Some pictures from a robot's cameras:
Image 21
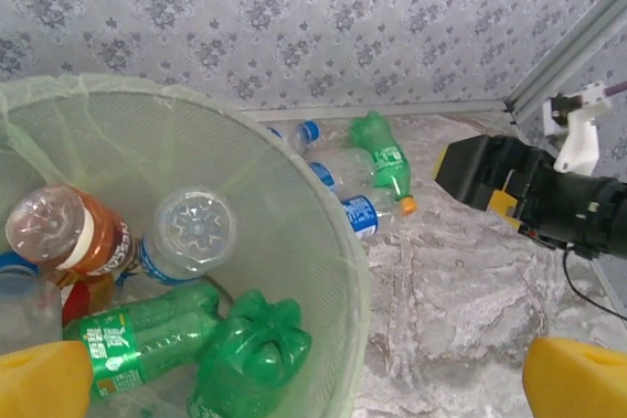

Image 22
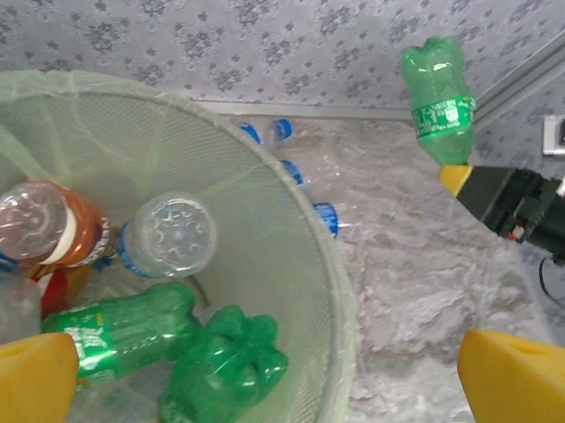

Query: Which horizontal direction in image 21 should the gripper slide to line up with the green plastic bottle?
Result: left
